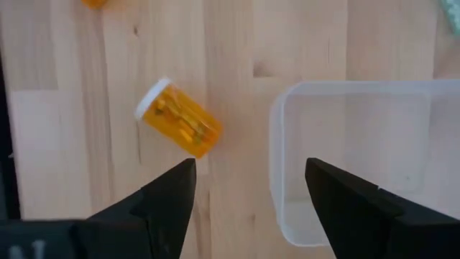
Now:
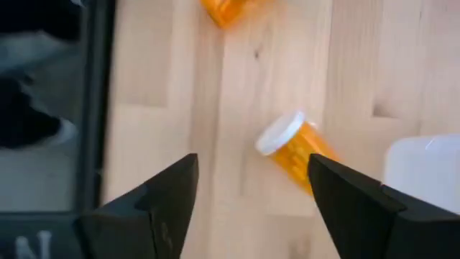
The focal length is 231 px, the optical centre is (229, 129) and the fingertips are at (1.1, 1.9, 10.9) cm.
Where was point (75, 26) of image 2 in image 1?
out of view
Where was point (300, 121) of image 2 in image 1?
[161, 85]
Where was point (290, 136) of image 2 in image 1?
[153, 99]
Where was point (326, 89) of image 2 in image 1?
[206, 56]
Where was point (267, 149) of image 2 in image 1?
[138, 113]
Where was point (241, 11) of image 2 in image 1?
out of view
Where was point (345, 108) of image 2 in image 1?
[226, 72]
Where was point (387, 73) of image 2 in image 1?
[263, 36]
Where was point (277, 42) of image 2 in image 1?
[153, 16]
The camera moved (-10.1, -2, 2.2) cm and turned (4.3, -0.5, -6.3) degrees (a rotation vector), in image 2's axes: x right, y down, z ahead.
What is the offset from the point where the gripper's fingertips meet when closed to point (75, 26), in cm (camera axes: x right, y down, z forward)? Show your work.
In image 1: out of view, so can't triangulate
Estimated depth ~ 19.0 cm
Right of the camera = (x - centre x) * depth / focal length = (75 - 229) * 19.0 / 231 = -12.7 cm
Down from the camera = (y - centre y) * depth / focal length = (26 - 129) * 19.0 / 231 = -8.5 cm
From the fingertips = (right, down, depth) - fingertips = (-12.7, -8.5, 19.0) - (1.1, 1.9, 10.9) = (-13.8, -10.4, 8.1) cm
Is that point where the fingertips would close? no
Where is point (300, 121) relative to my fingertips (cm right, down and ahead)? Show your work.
In image 1: (161, 85)
Lens distortion: small
Corrected for the turn = (161, 85) rotated by (-4.3, 0.5, 6.3) degrees = (168, 96)
Disparity in x = 168 - 300 = -132 px
Pixels from centre = 168 - 229 = -61 px
Depth = (focal length * move right - pixels from centre * move ahead) / disparity = (231 * (-10.1) - (-61) * 2.2) / (-132) = (-2333.1 - (-134.2)) / (-132) = -2198.9 / (-132) = 16.7 cm
Right of the camera = (x - centre x) * depth / focal length = (300 - 229) * 16.7 / 231 = 5.1 cm
Down from the camera = (y - centre y) * depth / focal length = (121 - 129) * 16.7 / 231 = -0.6 cm
From the fingertips = (right, down, depth) - fingertips = (5.1, -0.6, 16.7) - (1.1, 1.9, 10.9) = (4.0, -2.5, 5.8) cm
Is that point where the fingertips would close? no
